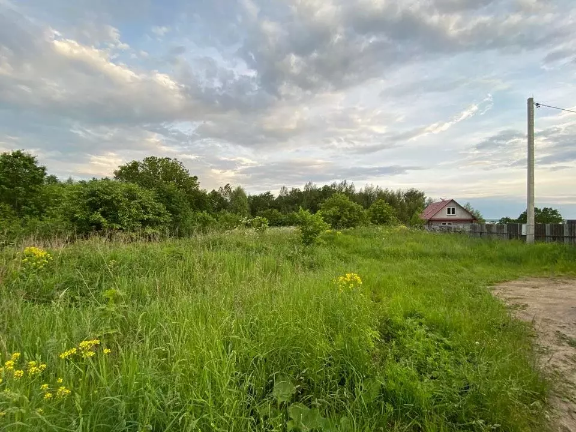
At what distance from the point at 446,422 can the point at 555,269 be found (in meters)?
8.36

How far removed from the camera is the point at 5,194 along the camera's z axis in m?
21.2

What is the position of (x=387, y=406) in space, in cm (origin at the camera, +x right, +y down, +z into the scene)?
(69, 132, 190)

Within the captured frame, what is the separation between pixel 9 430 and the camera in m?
1.38

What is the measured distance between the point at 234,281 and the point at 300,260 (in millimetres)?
2776

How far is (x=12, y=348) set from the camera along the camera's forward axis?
7.70 feet

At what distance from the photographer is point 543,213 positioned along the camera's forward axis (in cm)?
2656

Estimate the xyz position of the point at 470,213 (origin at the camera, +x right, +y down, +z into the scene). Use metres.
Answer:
(27.95, -0.41, 42.12)

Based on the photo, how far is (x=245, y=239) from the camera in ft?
31.4

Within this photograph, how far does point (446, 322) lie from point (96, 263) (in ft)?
19.3

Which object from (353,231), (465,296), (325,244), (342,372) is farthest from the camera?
(353,231)

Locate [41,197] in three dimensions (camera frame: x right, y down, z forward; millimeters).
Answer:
(-21227, -1629, 23656)

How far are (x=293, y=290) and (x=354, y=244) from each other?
794cm

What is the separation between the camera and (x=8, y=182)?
21.4 m

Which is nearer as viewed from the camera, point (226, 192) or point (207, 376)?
point (207, 376)

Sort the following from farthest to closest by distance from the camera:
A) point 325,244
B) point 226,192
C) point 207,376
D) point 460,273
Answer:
point 226,192 → point 325,244 → point 460,273 → point 207,376

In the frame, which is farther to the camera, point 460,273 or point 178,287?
point 460,273

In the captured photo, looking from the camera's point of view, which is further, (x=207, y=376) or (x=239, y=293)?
(x=239, y=293)

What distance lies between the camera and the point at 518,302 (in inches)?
185

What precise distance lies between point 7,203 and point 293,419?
29273 mm

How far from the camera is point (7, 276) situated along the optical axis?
4.26m

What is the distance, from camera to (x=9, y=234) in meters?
10.6

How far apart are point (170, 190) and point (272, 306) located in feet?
77.0
